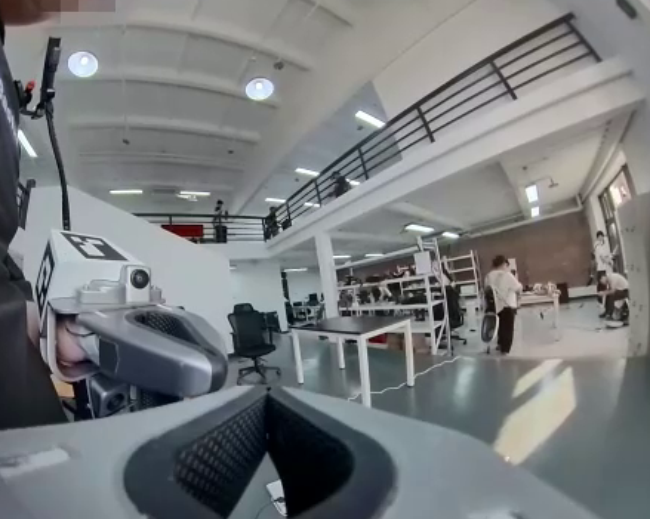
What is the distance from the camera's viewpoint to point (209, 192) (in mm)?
7056

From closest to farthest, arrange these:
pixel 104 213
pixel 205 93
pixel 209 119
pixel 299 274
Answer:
pixel 104 213, pixel 205 93, pixel 209 119, pixel 299 274

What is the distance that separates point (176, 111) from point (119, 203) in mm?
4209

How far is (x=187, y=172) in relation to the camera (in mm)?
6093

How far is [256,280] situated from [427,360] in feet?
16.707

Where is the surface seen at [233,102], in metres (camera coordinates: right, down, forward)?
(-2.072, -3.956, 4.614)

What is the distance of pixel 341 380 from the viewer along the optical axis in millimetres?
2460

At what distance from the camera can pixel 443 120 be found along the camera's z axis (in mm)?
2772

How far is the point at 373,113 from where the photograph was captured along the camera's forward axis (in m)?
5.323

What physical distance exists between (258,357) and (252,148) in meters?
6.049

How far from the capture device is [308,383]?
2.453m

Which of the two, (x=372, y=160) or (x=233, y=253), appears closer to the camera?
(x=372, y=160)

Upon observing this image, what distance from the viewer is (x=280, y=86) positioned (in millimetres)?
4652

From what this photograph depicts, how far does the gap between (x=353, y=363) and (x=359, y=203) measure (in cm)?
248.1

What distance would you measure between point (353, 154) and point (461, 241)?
189.89 inches

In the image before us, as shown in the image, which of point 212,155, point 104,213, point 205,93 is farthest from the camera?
point 212,155

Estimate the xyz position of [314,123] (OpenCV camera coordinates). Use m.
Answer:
(-0.120, -2.939, 4.493)

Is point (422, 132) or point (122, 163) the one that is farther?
point (122, 163)

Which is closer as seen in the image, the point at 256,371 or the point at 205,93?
the point at 256,371

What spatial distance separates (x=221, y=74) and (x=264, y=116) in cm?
163.1

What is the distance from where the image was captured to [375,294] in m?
4.205

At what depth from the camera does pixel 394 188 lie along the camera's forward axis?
323.2cm

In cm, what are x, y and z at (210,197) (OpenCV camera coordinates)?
(-409.2, -236.4, 736.6)
